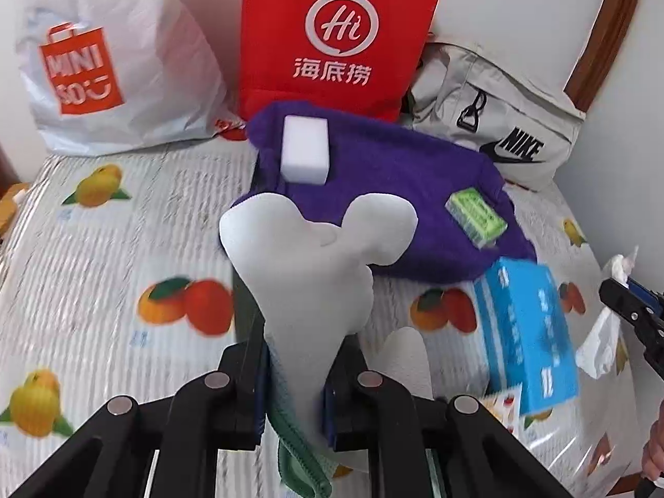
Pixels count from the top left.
1. Suppose a bug flipped the camera feed horizontally. Would the blue tissue pack then show up to the left or right of the white block @ (305, 144)?
left
2. Of the two ends of the x-interval covering the white block @ (305, 144) and the blue tissue pack, which, left or right, is set by the white block @ (305, 144)?
left
3. Suppose the image is cut down the middle and the two halves trade places. Would the part of the white plastic bag @ (119, 70) then sit in the left-hand half?
no
